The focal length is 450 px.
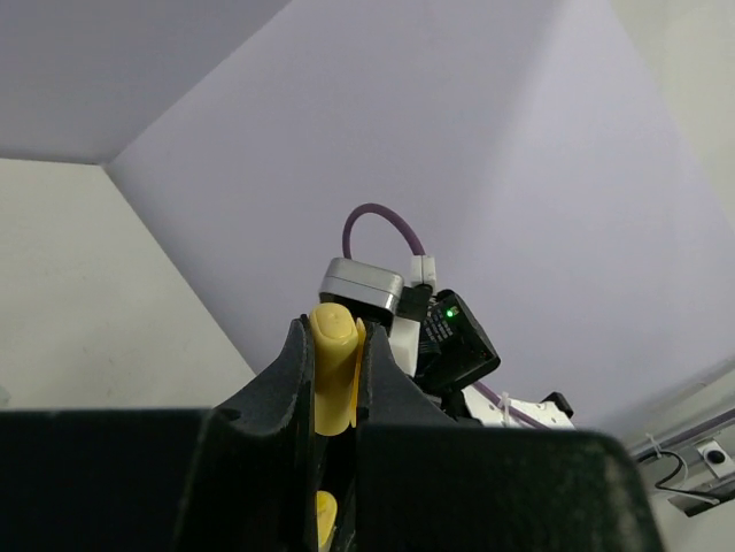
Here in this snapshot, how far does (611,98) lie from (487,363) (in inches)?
23.93

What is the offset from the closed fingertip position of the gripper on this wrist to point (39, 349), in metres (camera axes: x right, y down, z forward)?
(-0.370, 0.063, 0.363)

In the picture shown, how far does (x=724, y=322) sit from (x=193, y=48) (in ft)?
3.289

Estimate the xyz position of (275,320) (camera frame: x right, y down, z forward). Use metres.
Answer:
(-0.178, 0.081, 0.884)

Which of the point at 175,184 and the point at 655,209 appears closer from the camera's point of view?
the point at 655,209

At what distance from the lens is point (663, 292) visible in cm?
77.2

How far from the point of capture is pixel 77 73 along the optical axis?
1.952 feet

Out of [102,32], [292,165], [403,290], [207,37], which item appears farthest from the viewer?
[292,165]

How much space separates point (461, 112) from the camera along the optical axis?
0.757 metres

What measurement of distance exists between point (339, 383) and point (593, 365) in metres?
0.811

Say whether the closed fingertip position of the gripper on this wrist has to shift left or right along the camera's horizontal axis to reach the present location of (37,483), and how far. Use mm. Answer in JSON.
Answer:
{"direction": "left", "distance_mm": 18}

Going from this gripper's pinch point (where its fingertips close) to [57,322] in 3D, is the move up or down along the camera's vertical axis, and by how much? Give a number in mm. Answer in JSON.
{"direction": "down", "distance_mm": 36}

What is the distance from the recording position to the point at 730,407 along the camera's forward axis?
737 millimetres

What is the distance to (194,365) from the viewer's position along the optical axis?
2.391 ft

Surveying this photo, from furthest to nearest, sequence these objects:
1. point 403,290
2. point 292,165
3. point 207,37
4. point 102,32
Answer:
point 292,165
point 207,37
point 102,32
point 403,290

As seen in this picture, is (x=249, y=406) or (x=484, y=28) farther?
(x=484, y=28)

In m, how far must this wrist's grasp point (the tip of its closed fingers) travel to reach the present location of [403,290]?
0.104

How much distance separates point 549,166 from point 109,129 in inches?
29.46

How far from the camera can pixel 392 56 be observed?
0.759m

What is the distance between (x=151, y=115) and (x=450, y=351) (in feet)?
2.453

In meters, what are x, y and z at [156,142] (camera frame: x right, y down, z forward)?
(-0.396, -0.259, 0.846)

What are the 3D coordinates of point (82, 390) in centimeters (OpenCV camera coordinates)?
(-33.7, 13.2, 52.8)

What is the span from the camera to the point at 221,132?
0.827m

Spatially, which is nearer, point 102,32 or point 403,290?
point 403,290

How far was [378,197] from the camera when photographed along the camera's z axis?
0.810 meters

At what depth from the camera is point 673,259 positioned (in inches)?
29.81

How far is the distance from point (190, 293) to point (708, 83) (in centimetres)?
93.2
